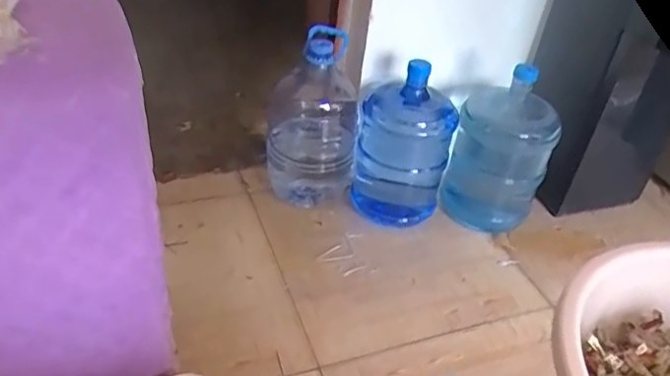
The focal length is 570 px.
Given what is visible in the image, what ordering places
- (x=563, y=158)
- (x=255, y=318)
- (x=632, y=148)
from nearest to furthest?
(x=255, y=318)
(x=563, y=158)
(x=632, y=148)

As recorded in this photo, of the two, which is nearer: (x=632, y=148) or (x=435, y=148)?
(x=435, y=148)

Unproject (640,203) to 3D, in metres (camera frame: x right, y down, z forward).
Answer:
(0.922, 0.046, 1.712)

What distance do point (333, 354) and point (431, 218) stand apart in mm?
510

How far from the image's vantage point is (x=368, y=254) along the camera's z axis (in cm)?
142.5

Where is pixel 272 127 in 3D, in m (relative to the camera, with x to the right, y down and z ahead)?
(-0.171, -0.166, 1.554)

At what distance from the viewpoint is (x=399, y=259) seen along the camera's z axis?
1419mm

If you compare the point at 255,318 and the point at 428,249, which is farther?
the point at 428,249

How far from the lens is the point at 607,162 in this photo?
6.696 ft

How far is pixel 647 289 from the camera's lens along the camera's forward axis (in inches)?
22.00

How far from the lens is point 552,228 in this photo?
1.583 metres

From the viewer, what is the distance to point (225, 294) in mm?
1257

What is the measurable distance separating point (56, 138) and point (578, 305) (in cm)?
45.5

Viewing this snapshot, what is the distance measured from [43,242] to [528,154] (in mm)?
1194

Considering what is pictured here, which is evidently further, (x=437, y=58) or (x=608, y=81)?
(x=437, y=58)

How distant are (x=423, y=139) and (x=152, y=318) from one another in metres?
0.926

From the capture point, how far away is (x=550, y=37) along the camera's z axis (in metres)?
1.545

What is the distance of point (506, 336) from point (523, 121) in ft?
1.774

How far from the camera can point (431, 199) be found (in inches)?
60.80

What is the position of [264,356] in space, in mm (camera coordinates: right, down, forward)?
(-144, 346, 1163)

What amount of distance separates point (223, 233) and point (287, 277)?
0.198 m

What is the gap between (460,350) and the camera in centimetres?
120.9

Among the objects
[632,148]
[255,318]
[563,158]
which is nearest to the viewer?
[255,318]
